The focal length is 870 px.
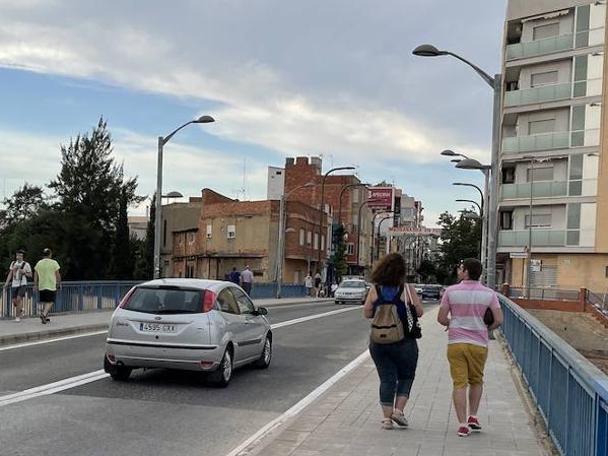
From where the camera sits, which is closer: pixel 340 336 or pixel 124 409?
pixel 124 409

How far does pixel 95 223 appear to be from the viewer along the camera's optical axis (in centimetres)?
5974

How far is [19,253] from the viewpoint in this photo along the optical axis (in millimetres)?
22178

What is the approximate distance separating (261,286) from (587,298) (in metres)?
17.2

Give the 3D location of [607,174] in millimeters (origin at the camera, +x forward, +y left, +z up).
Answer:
(53813, -17987, 3203)

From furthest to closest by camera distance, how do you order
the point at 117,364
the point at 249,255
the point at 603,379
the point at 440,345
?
the point at 249,255
the point at 440,345
the point at 117,364
the point at 603,379

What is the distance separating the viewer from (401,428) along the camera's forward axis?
858cm

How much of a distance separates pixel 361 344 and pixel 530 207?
37935 mm

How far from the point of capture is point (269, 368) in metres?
14.2

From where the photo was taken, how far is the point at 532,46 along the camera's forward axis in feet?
186

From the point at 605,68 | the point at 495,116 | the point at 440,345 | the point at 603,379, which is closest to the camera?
the point at 603,379

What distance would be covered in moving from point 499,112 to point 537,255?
114 ft

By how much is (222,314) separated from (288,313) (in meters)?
21.6

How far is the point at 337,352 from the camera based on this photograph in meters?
17.1

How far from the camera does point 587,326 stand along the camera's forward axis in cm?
4248

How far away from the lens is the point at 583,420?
593 centimetres

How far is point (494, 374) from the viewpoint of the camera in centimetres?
1383

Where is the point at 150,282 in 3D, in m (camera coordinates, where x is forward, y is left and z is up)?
(12.40, 2.22, -0.79)

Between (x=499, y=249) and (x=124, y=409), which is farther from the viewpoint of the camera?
(x=499, y=249)

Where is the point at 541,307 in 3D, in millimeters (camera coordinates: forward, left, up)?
(44499, -11716, -3945)

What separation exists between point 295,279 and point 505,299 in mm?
52333

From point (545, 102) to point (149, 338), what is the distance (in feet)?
160

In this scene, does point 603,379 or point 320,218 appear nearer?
point 603,379
